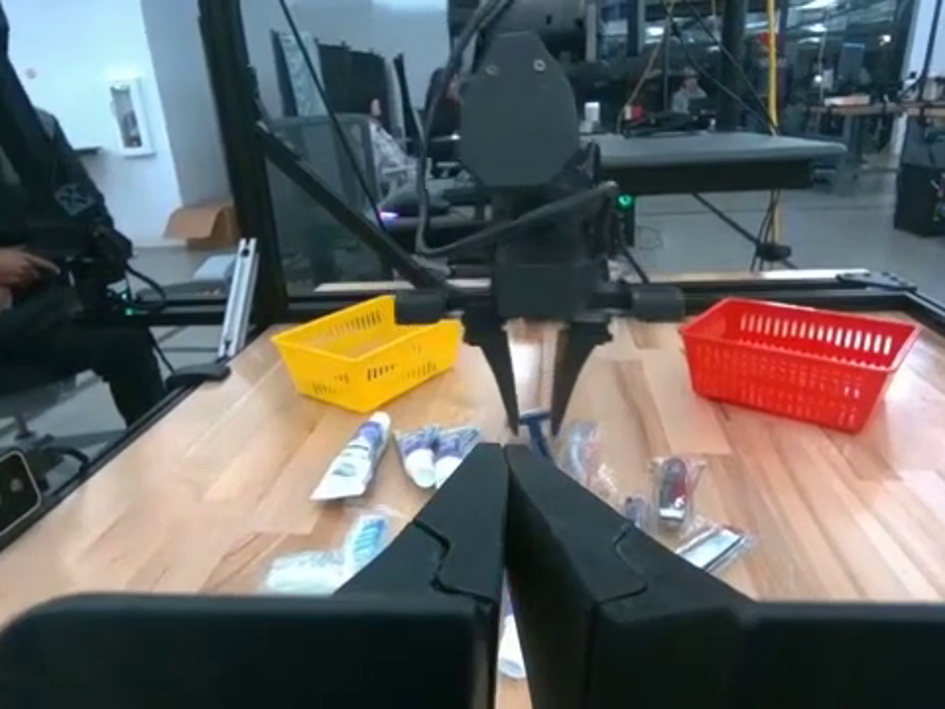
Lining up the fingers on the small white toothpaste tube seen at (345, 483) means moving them 8 cm left and 17 cm down.
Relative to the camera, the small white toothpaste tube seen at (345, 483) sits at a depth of 42 cm.
